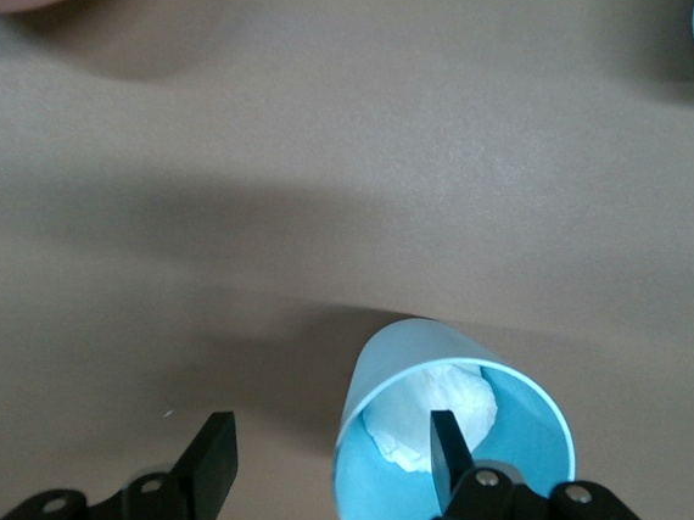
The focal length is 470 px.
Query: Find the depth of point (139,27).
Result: 19.7 centimeters
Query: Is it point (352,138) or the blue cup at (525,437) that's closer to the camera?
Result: the blue cup at (525,437)
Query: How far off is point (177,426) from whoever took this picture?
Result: 22.9 centimeters
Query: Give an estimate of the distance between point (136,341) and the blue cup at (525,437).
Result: 17.3 centimeters
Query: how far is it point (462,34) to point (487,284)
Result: 11.1 centimeters
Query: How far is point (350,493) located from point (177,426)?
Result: 10.8 centimeters
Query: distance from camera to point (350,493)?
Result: 16.0 centimeters
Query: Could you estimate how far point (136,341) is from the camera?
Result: 22.2 centimeters
